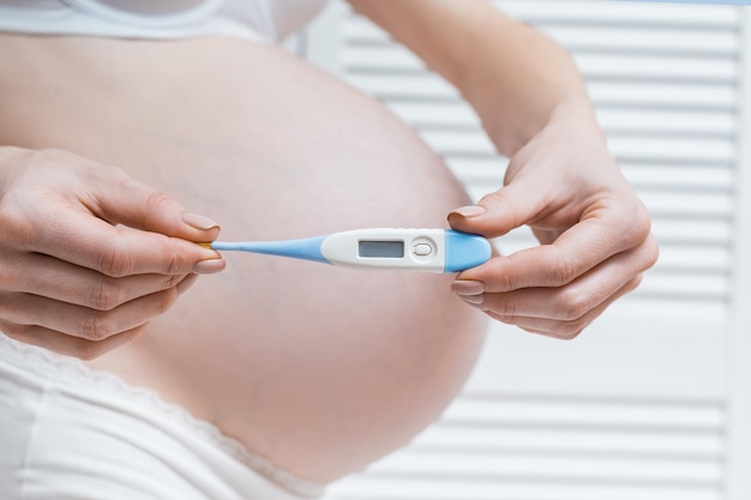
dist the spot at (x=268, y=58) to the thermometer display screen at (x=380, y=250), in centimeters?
20.6 centimeters

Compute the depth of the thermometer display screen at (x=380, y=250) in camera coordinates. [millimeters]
591 millimeters

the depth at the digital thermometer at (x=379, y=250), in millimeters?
591 millimeters

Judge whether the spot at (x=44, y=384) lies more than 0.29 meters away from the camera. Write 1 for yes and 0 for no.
1

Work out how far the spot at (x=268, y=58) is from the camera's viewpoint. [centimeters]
76.0 centimeters

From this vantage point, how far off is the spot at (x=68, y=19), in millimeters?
699 millimeters

